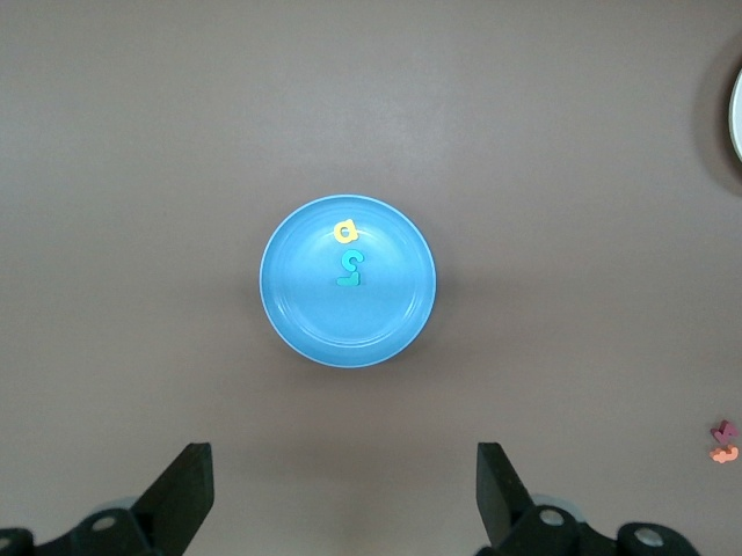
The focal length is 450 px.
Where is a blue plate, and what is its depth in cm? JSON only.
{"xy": [336, 331], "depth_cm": 53.1}
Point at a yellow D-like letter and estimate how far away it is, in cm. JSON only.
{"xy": [346, 231], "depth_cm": 51.1}
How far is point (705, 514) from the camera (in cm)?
58.5
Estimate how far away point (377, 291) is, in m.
0.522
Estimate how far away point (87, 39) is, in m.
0.480
